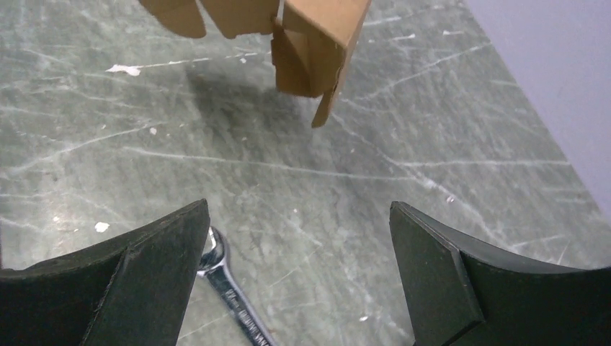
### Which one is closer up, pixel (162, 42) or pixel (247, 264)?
pixel (247, 264)

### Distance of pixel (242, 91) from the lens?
376 mm

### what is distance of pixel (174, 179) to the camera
315 mm

